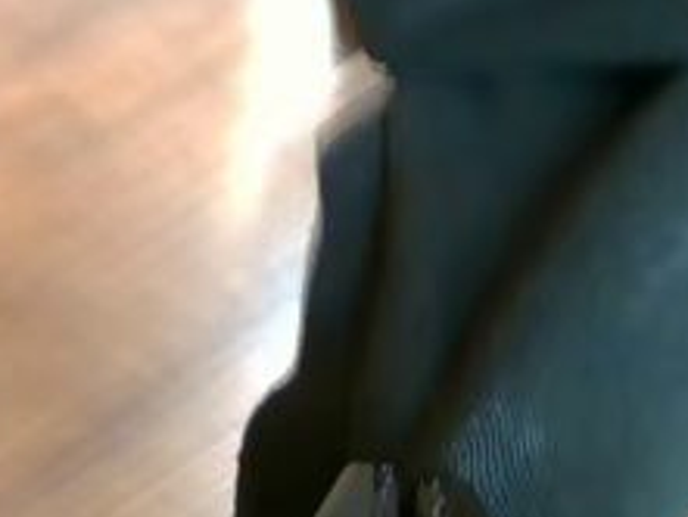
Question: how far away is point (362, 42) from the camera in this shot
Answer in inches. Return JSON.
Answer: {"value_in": 9.2}

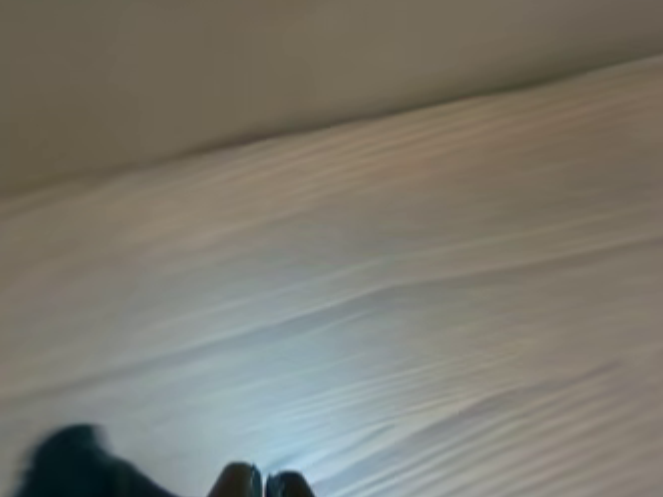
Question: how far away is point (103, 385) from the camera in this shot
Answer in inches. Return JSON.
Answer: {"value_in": 17.7}

